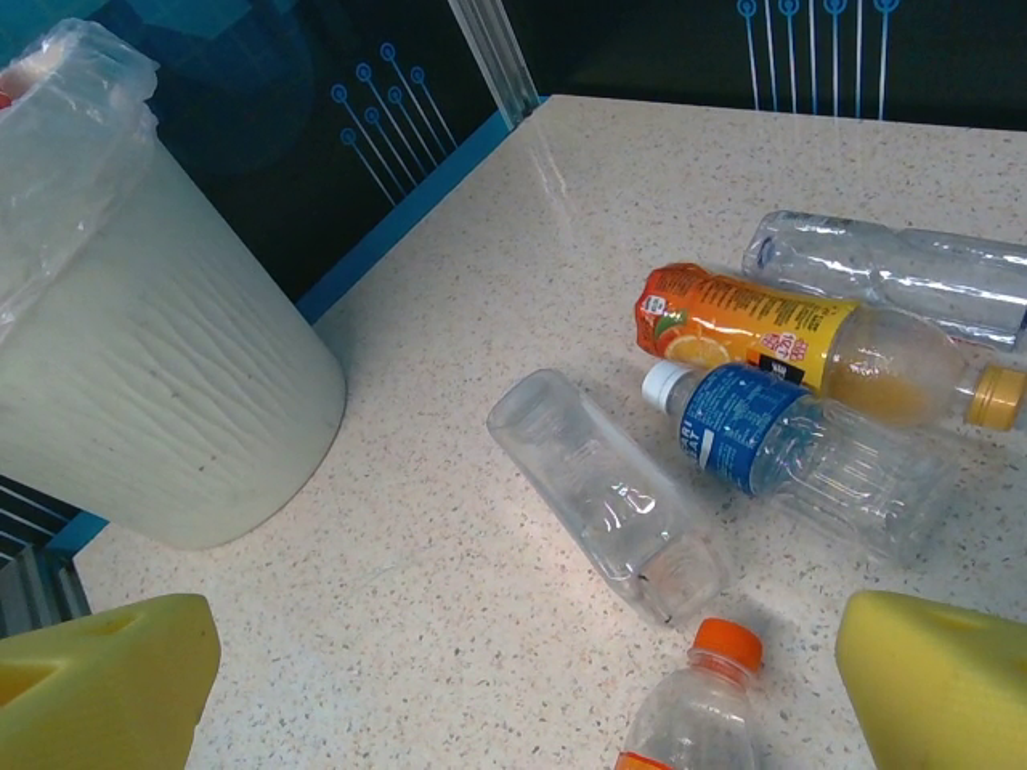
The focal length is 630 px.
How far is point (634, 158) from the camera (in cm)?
59.5
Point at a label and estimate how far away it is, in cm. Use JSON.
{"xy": [703, 320], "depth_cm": 37.0}
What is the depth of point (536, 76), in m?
0.76
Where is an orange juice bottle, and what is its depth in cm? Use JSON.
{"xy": [883, 361], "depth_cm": 31.6}
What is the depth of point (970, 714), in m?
0.07
